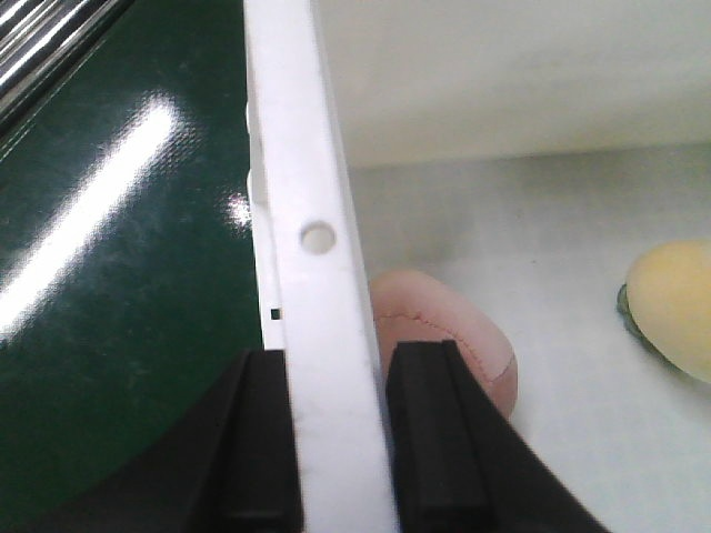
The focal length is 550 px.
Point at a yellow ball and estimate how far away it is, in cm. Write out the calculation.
Position in the image: (670, 278)
Opposite edges: (668, 242), (668, 360)
Size in the image = 360 - 242 = 118 px
Actual size: about 6.7 cm
Distance from the camera = focal length * actual size / size in the image = 550 * 6.7 / 118 = 31.2 cm
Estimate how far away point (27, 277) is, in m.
0.325
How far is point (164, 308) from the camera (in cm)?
32.4
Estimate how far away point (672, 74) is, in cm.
30.3
